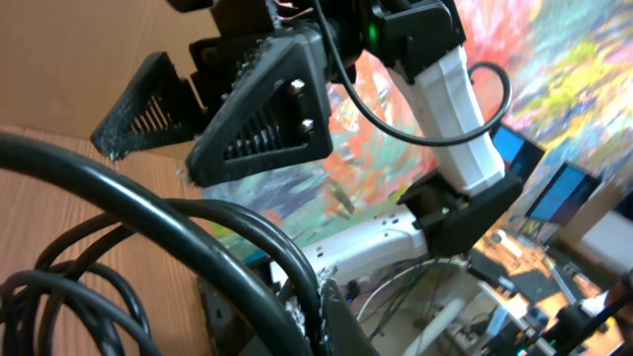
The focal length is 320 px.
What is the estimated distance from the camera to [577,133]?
1.780 m

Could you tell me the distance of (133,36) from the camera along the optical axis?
64.8 centimetres

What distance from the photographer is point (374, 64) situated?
0.949 meters

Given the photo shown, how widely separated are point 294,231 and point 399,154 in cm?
50.5

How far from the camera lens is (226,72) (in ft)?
0.723

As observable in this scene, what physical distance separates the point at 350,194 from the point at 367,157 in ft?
0.542

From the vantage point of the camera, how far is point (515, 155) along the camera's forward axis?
4.566 ft

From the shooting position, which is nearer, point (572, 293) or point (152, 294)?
point (152, 294)

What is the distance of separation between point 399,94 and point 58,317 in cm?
99.3

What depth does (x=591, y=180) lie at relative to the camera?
1825 mm

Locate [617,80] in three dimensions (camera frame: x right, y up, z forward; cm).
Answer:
(153.2, 49.9, 162.5)

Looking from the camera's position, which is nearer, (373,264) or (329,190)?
(373,264)

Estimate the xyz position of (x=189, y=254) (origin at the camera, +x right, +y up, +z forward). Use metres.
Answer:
(-0.024, -0.014, 0.060)

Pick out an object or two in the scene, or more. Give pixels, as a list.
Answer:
- cords (148, 222)

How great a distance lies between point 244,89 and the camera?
0.148 metres

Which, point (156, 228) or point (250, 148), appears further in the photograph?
point (250, 148)

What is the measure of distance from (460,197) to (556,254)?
2202 mm

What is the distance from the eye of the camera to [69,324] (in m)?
0.406
